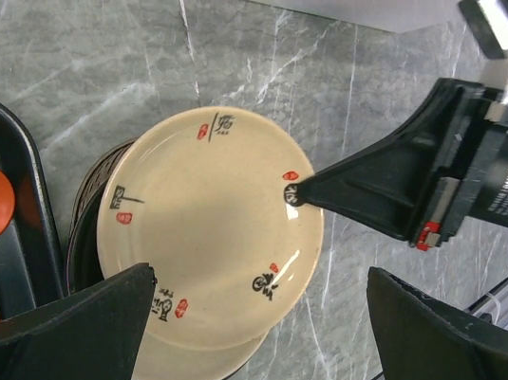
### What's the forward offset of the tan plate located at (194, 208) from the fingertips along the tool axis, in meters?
Approx. 0.078m.

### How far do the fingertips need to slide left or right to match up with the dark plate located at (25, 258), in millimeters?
Left 134mm.

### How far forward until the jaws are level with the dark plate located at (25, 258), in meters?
Approx. 0.036m.

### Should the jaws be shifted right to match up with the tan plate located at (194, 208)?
No.

